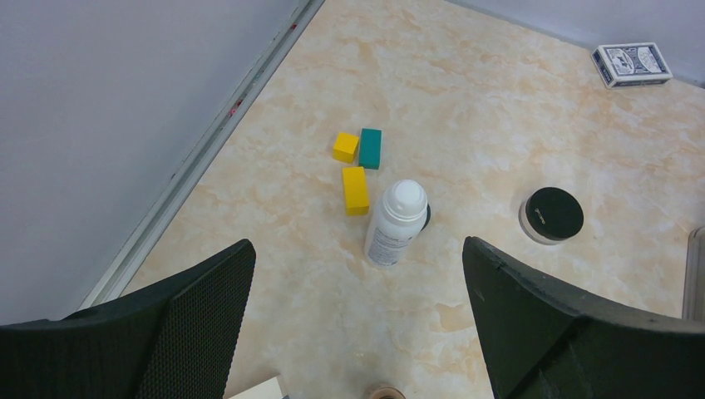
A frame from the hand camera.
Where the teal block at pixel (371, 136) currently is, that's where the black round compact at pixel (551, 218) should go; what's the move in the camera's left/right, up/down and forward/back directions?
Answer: left 199mm, up 98mm and forward 46mm
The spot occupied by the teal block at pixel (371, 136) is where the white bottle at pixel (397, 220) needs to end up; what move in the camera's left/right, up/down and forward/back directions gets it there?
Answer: left 14mm, up 93mm and forward 174mm
